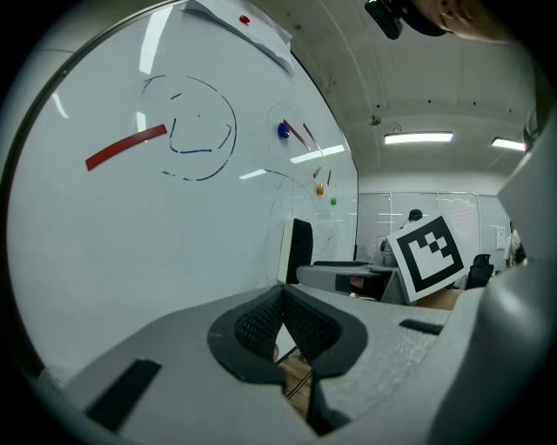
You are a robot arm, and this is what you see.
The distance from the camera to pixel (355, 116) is 165 centimetres.
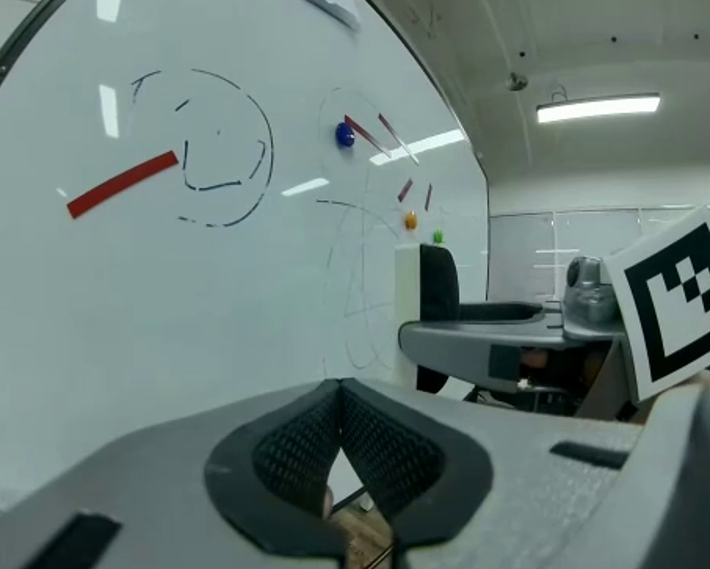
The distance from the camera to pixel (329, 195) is 24 centimetres.
